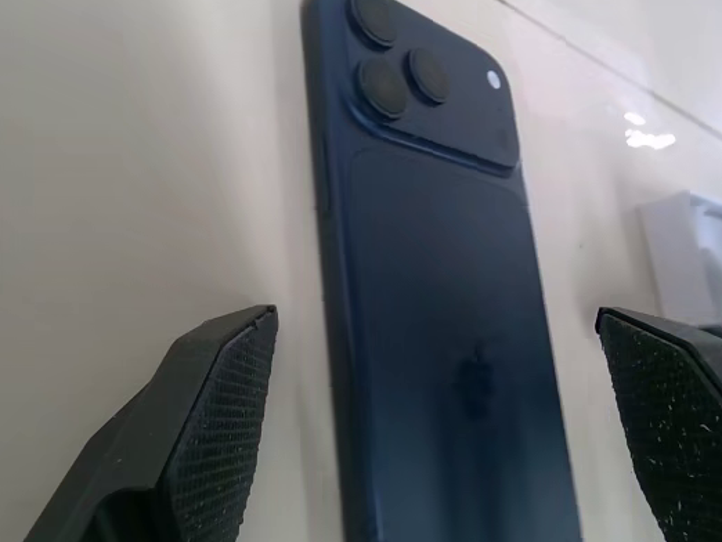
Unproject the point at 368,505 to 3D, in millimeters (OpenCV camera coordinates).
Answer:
(1, 44, 101)

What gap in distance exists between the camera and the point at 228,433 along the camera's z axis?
0.076 m

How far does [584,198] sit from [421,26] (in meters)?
0.100

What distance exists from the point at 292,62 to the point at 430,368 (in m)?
0.076

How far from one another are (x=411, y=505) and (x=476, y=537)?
0.072ft

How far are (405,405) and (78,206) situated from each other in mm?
70

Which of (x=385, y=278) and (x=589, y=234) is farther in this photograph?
(x=589, y=234)

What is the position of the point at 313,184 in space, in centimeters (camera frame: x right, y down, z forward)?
(-1.0, -1.9, 12.1)

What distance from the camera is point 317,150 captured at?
0.122 metres

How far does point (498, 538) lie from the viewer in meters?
0.121

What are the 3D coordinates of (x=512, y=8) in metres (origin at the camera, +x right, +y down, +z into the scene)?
(0.058, -0.100, 0.204)

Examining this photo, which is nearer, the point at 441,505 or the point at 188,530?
the point at 188,530

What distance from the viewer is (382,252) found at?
0.118 meters

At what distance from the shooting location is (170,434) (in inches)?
2.47

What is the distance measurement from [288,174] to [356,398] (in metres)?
0.049

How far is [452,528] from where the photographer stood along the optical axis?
111 millimetres

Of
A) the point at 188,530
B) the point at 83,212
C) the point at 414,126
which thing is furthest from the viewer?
the point at 414,126

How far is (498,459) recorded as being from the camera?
0.419 ft

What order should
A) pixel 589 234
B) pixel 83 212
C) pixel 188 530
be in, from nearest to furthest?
pixel 188 530 < pixel 83 212 < pixel 589 234

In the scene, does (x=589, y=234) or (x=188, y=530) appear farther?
(x=589, y=234)

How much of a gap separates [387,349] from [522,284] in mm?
59

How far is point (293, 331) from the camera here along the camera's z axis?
110 mm

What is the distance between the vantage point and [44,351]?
8.3 centimetres
